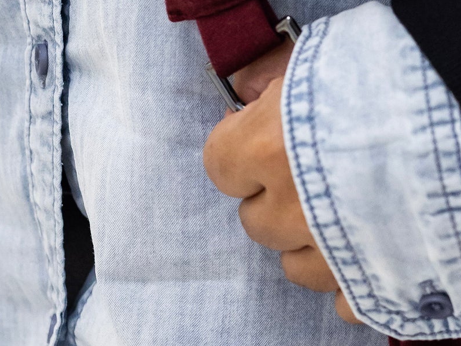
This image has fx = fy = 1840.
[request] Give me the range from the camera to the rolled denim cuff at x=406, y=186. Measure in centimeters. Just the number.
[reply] 62.7
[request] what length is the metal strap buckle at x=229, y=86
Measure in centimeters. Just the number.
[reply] 3.9
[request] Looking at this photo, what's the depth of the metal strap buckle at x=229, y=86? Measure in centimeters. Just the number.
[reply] 67.7
